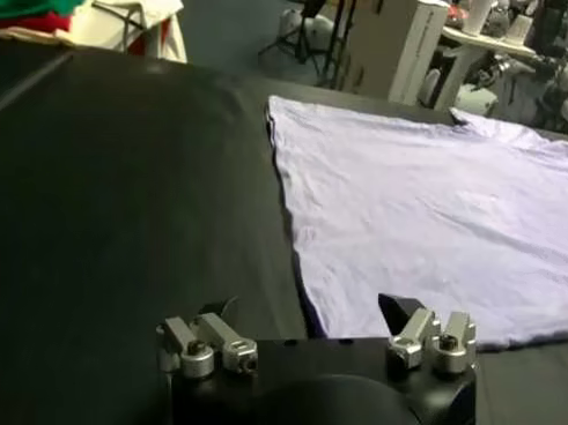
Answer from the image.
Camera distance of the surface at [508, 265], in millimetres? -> 371 mm.
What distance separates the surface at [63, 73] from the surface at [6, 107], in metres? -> I get 0.113 m.
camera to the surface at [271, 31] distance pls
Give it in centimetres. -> Depth: 367.0 cm.
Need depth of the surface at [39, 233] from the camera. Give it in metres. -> It's roughly 0.290 m from the lens.
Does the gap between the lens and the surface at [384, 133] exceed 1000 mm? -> no
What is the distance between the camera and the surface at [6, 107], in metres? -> It's about 0.414 m away.
